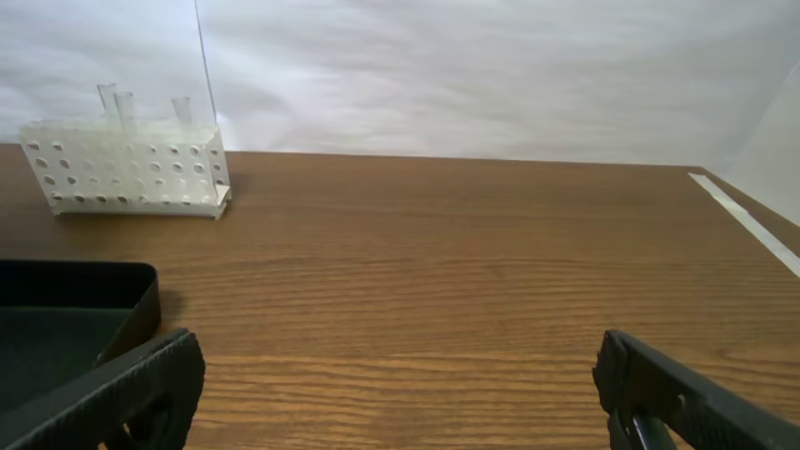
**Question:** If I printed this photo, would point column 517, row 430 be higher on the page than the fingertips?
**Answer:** no

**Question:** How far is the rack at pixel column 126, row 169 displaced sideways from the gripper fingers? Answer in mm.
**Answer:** 298 millimeters left

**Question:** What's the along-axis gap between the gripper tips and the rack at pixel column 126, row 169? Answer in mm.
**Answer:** roughly 291 millimeters

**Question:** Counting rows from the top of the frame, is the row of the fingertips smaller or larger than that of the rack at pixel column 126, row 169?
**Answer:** larger

